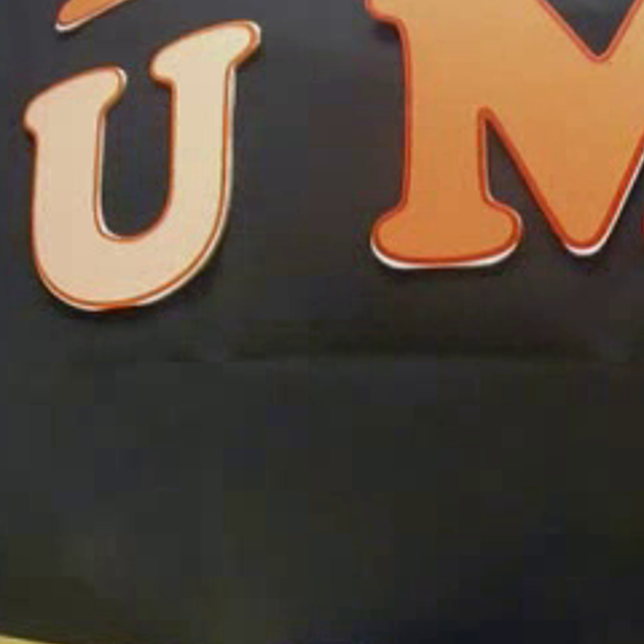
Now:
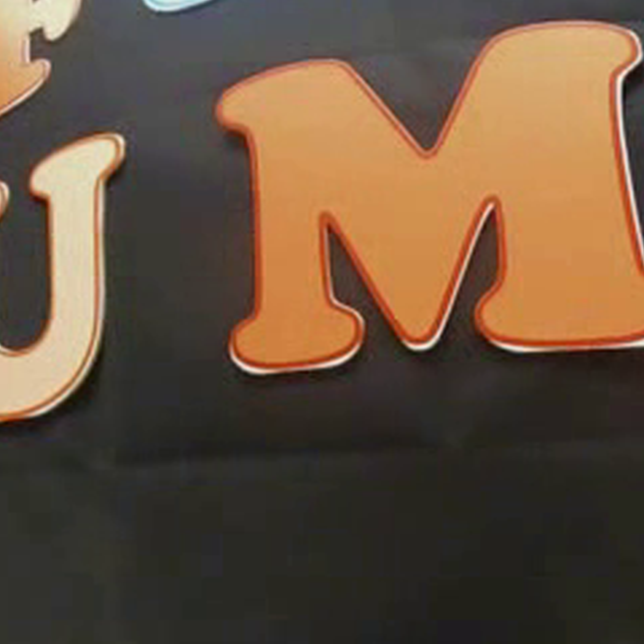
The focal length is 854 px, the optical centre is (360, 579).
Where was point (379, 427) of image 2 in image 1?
[529, 335]
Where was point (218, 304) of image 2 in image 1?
[359, 195]
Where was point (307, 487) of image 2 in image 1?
[448, 393]
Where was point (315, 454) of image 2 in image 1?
[459, 359]
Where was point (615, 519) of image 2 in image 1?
out of view
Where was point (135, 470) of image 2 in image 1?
[252, 365]
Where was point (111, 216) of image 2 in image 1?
[241, 103]
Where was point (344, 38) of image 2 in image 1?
out of view
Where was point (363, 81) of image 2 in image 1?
out of view
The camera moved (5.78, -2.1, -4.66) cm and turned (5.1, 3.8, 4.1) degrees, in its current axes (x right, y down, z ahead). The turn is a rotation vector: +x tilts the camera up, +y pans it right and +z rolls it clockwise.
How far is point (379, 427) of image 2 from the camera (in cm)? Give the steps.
In image 1: (529, 335)
Lens distortion: too large to triangulate
Depth by eye ≈ 66.4 cm
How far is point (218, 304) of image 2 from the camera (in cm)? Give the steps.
In image 1: (359, 195)
Lens distortion: too large to triangulate
Depth by eye ≈ 70.3 cm
